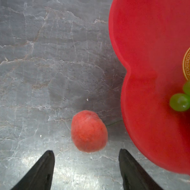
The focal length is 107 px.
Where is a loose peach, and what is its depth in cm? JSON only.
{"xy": [88, 130], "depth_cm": 9.8}
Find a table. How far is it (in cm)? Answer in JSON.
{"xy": [3, 65], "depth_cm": 14.5}
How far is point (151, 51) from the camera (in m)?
0.126
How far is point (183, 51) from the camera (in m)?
0.132
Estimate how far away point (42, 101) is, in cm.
14.0
